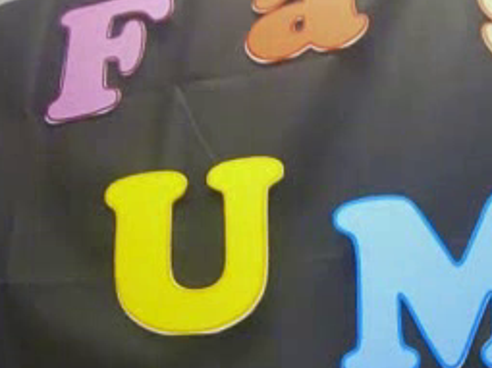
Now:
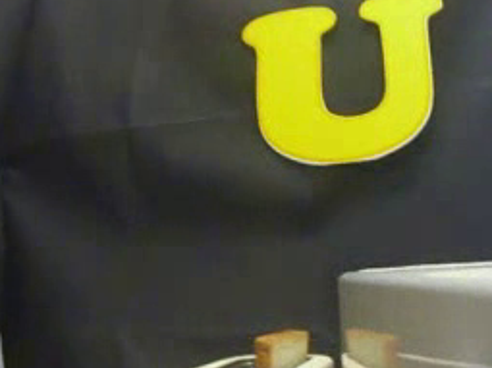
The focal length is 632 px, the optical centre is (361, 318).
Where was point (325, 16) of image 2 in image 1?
[177, 182]
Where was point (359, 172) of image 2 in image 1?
[201, 343]
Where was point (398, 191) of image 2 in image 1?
[236, 362]
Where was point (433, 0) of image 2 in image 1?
[275, 168]
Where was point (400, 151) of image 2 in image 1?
[236, 326]
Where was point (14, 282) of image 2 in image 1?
out of view
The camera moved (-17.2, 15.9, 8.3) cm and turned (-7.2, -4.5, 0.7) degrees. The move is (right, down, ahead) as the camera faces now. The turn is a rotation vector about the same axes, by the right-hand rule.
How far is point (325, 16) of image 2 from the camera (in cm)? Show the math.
Match in image 1: (177, 182)
Lens distortion: too large to triangulate
Estimated depth ≈ 89.4 cm
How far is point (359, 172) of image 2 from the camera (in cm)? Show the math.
Match in image 1: (201, 343)
Lens distortion: too large to triangulate
Estimated depth ≈ 87.5 cm
